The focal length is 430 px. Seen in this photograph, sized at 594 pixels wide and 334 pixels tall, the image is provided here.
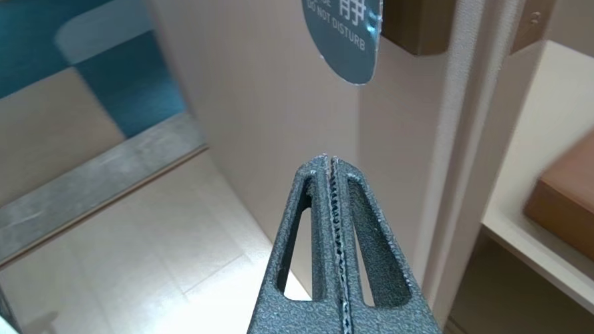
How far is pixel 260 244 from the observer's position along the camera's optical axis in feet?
3.997

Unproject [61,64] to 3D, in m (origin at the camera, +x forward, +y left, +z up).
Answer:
(2.039, 1.115, 0.484)

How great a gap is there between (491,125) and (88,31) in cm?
237.8

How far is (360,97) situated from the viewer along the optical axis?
389mm

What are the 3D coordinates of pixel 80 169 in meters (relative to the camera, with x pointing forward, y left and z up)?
(1.508, 0.769, -0.009)

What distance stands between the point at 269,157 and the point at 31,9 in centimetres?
244.3

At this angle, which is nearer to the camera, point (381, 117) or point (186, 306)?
point (381, 117)

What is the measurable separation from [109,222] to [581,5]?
1345 millimetres

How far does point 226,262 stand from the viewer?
1192mm

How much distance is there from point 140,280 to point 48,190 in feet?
1.816

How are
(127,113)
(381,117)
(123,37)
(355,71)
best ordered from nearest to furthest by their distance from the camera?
(355,71) → (381,117) → (127,113) → (123,37)

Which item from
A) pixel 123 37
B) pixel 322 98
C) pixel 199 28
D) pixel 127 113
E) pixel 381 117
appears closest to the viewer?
pixel 381 117

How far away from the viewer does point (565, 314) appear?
2.987ft

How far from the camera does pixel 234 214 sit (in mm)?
1302

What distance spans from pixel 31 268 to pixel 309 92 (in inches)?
46.37

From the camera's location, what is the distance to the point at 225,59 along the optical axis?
2.378 ft

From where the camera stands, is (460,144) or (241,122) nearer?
(460,144)

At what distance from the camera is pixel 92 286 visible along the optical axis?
1.182 m

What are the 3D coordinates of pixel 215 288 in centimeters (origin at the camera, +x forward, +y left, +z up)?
(113.8, 22.1, -32.6)

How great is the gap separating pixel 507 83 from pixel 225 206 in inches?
44.63

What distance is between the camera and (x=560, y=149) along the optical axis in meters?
0.751

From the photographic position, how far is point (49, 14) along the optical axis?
2.425m

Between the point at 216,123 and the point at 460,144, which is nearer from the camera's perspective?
the point at 460,144
